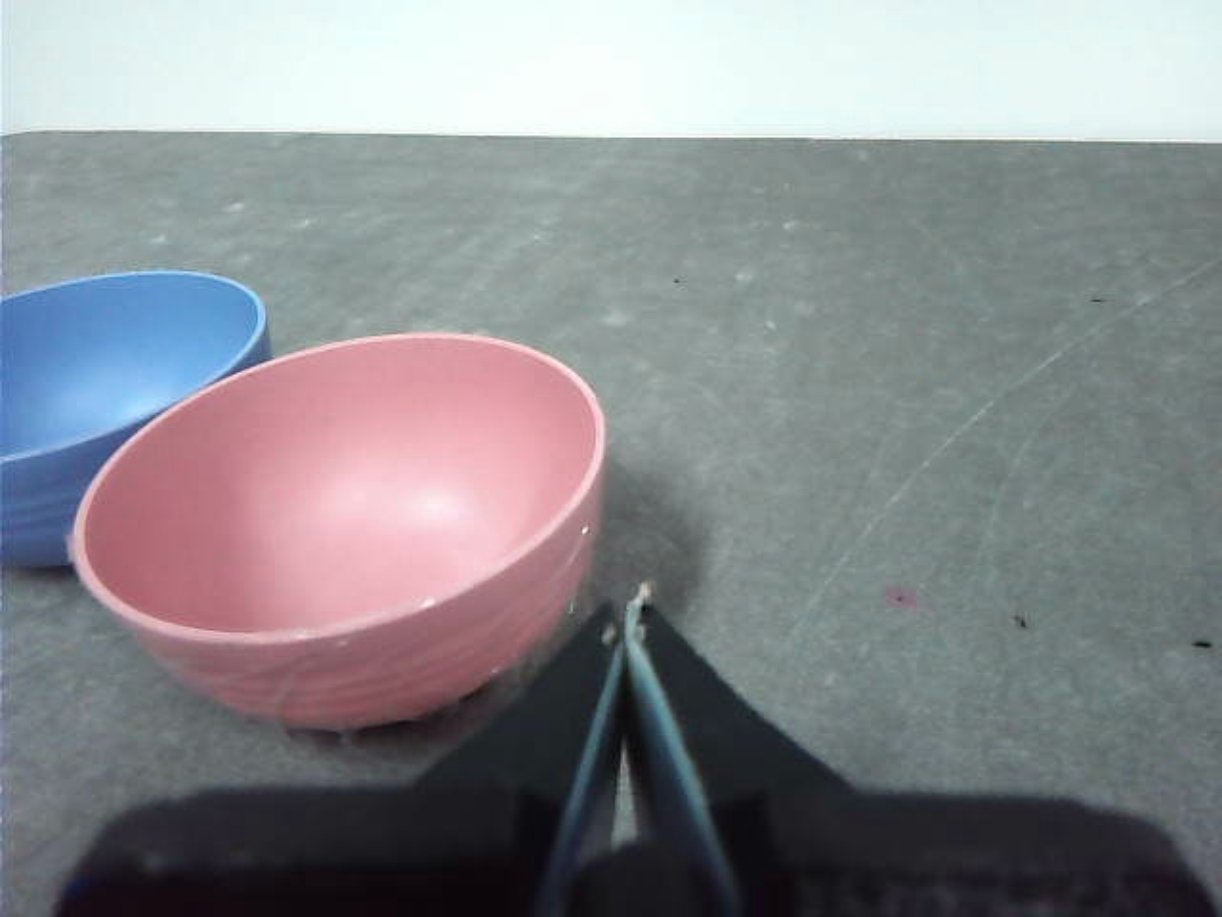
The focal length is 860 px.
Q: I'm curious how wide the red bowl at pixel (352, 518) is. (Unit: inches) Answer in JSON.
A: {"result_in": 5.2}
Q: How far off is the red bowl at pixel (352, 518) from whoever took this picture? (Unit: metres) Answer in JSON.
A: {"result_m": 0.317}
